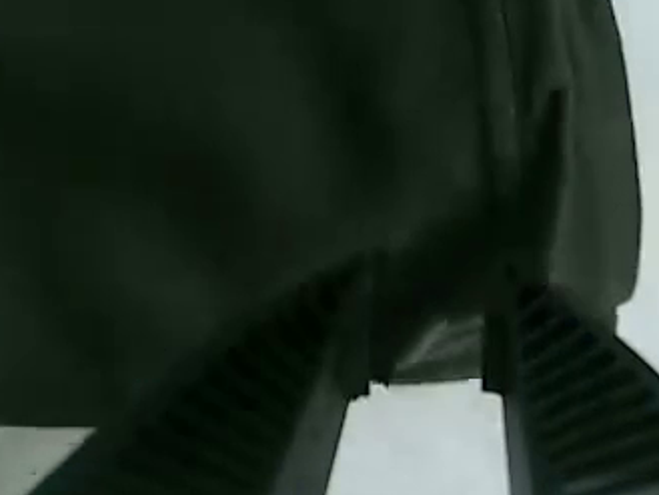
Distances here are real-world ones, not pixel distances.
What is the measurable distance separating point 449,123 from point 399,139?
1.1cm

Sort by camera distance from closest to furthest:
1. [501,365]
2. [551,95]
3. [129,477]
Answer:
[129,477], [501,365], [551,95]

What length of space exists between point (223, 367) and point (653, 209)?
136mm

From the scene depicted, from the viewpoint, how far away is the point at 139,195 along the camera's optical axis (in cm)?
19.7

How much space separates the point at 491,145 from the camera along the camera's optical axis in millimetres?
191

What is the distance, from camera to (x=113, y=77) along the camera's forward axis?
0.196 metres

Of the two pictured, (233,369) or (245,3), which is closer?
(233,369)

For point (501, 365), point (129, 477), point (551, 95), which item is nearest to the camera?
point (129, 477)

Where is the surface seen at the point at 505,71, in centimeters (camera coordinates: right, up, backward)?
(3.8, 3.8, -19.1)

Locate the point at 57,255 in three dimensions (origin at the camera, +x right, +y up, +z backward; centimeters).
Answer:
(-5.7, -0.1, -19.9)

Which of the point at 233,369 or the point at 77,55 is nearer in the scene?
the point at 233,369

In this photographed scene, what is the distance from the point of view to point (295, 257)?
195 millimetres

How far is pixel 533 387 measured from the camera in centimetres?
10.3

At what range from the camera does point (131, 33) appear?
196mm

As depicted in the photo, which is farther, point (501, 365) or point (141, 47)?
point (141, 47)

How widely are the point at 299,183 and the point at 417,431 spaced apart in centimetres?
6.6

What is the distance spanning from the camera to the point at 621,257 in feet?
0.675

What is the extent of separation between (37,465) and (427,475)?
0.088 meters

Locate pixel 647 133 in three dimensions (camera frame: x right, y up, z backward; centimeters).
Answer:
(7.5, 2.7, -20.9)

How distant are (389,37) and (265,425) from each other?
114 mm

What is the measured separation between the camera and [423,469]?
8.56 inches

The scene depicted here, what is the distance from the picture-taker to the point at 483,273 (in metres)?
0.192
